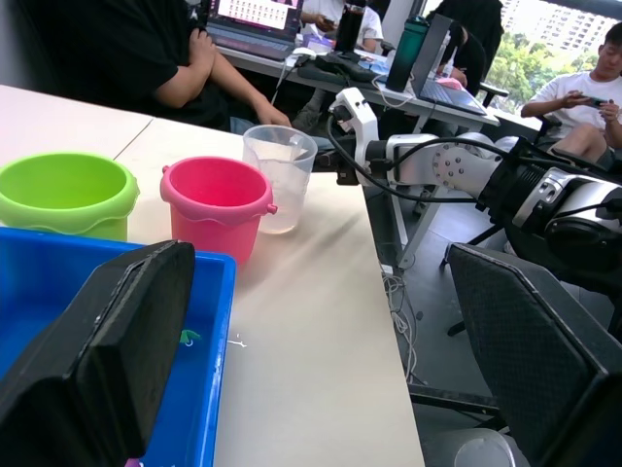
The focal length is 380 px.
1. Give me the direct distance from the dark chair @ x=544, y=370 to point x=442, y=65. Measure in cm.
roughly 135.3 cm
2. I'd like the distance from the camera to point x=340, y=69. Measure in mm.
Somewhere near 1017 mm.
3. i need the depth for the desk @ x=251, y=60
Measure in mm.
I'd say 1002 mm.
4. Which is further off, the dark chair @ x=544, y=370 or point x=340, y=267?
I'd go with point x=340, y=267.
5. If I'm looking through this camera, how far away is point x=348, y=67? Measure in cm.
101.3 cm.
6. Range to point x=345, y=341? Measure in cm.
The depth is 36.8 cm.
